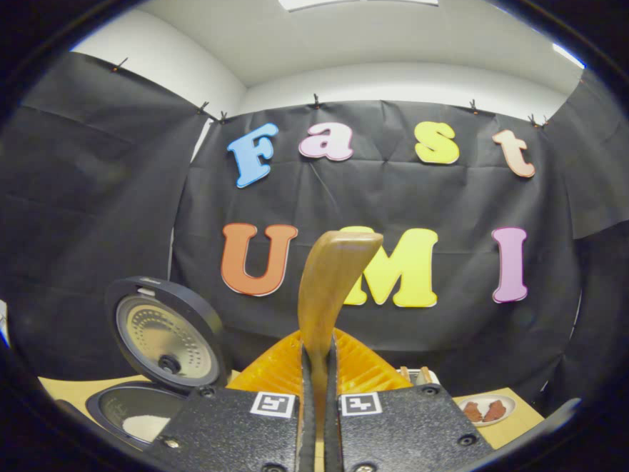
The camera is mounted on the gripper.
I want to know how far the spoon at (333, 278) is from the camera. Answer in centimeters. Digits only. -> 9.0
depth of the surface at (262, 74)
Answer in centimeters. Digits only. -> 168.5
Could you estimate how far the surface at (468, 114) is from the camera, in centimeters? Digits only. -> 74.9
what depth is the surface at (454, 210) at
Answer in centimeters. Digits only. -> 69.1
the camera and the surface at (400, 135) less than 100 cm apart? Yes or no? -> Yes
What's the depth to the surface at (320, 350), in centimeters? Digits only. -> 10.1
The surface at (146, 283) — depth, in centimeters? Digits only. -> 22.9
